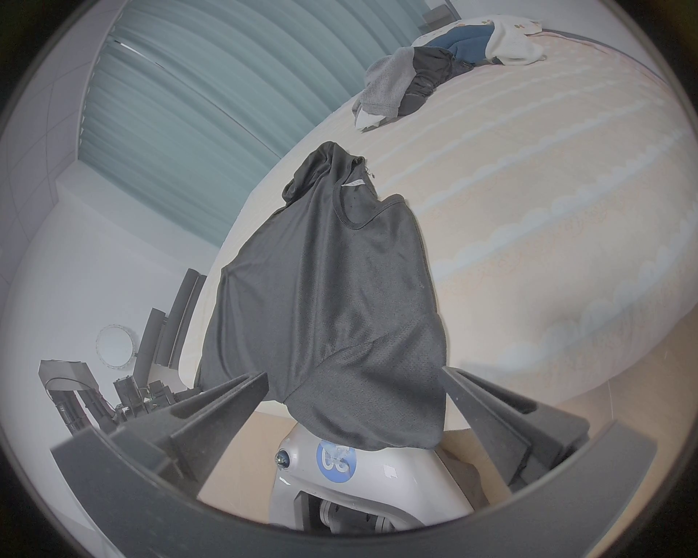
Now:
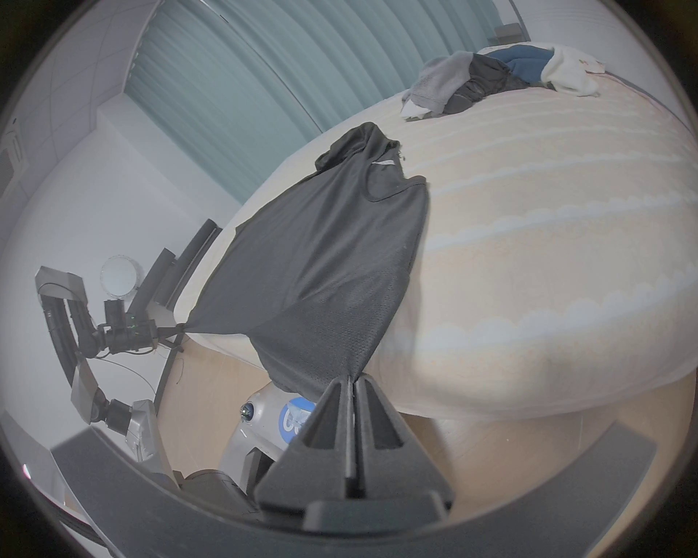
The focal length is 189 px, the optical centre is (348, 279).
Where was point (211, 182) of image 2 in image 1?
[183, 232]
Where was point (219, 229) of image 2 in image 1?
[203, 277]
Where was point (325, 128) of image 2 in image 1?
[282, 153]
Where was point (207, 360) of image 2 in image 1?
hidden
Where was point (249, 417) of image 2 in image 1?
[286, 465]
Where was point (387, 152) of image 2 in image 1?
[354, 171]
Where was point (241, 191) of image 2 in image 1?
[214, 234]
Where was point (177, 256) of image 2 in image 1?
[167, 313]
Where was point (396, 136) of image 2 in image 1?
[358, 151]
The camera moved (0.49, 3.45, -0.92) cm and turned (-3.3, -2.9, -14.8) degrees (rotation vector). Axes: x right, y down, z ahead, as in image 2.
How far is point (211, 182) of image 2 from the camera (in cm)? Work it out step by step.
Same point in image 1: (183, 232)
Lens distortion: too large to triangulate
Depth by eye ≈ 195.9 cm
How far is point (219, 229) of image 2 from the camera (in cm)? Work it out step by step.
Same point in image 1: (203, 277)
Lens distortion: too large to triangulate
Depth by eye ≈ 214.1 cm
